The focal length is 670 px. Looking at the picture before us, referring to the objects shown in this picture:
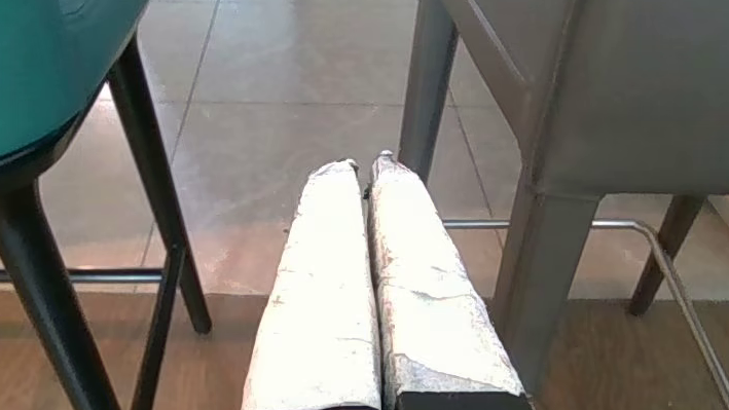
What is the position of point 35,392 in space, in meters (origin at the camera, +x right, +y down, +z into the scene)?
(-0.446, 0.253, 0.857)

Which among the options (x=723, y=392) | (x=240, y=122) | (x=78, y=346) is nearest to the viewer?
(x=78, y=346)

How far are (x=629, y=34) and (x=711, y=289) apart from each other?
913mm

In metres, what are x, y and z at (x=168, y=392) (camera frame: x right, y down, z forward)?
(-0.269, 0.255, 0.884)

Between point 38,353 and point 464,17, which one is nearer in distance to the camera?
point 464,17

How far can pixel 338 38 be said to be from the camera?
1.79m

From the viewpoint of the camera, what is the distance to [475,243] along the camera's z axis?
3.843 ft

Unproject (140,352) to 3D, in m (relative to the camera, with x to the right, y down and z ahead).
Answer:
(-0.321, 0.211, 0.924)

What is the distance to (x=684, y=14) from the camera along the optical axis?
0.33m

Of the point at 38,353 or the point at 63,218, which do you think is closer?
the point at 38,353

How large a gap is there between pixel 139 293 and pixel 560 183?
0.79 m

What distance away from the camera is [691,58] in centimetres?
34.9

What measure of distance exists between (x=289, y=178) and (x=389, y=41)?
667 millimetres

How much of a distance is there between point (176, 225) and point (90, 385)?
33.7cm

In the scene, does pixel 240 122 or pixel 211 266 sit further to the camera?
pixel 240 122

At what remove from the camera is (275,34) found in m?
1.79

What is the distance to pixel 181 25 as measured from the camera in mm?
1814

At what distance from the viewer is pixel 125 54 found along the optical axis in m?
0.64

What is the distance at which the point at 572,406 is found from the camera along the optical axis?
91.7 cm

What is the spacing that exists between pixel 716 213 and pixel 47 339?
3.891 ft

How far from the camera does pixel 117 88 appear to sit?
65.5cm

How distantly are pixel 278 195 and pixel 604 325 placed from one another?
592 mm

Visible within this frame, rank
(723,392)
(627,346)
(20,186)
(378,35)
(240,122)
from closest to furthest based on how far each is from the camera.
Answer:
(20,186)
(723,392)
(627,346)
(240,122)
(378,35)
